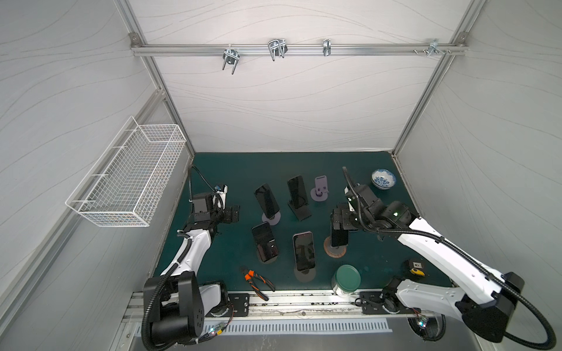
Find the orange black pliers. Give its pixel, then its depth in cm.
(250, 275), 81.0 cm
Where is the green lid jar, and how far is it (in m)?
(346, 278), 0.714 m
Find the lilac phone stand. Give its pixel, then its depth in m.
(320, 193), 1.007 m
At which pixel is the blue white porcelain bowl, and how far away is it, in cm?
(382, 179), 111.0 cm
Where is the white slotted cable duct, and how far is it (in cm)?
(349, 325), 72.1 cm
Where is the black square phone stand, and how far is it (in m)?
(301, 211), 0.993 m
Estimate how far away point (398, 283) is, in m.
0.665
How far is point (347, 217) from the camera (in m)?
0.670
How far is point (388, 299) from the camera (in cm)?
66.2
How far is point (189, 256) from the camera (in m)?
0.496
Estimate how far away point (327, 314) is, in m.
0.739
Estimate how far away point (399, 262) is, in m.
0.863
